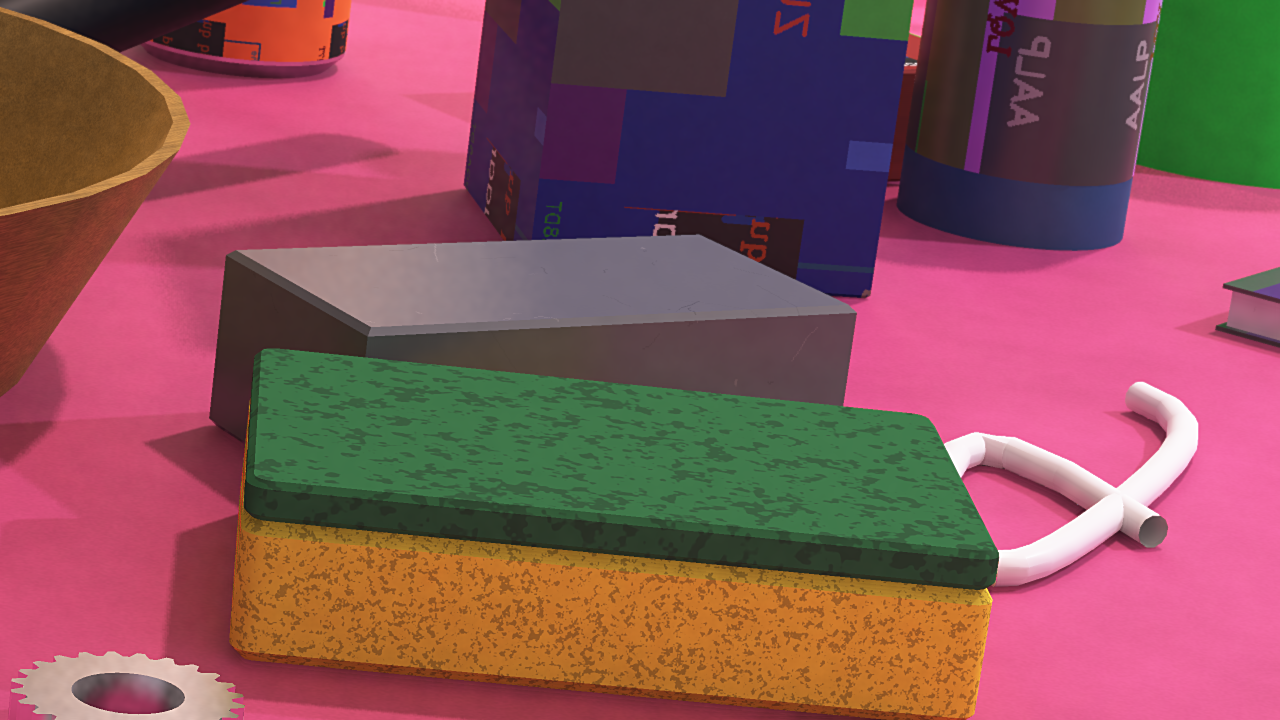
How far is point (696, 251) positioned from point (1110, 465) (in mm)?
86

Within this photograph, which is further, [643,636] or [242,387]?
[242,387]

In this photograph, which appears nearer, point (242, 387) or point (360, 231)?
point (242, 387)

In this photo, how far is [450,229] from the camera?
829 mm

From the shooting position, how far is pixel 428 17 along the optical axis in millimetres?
1054

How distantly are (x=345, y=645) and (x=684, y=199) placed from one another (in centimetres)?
25.4

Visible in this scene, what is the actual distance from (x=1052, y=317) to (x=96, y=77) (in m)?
0.21

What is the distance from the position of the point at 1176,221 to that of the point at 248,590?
1.360 feet

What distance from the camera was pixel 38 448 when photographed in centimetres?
64.8

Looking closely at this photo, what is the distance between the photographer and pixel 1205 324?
2.734ft

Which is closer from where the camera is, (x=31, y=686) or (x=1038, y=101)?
(x=31, y=686)

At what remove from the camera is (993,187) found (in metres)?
0.88

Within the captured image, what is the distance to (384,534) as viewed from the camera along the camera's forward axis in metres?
0.56

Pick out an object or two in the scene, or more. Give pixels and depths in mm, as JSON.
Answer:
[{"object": "sponge", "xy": [607, 539], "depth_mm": 562}]

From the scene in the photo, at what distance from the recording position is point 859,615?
56.8 centimetres

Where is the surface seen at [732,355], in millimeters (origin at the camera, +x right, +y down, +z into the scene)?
(16, -1, 669)

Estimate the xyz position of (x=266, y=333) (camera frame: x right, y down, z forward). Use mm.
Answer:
(-62, -4, 654)

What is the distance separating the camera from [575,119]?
791 mm
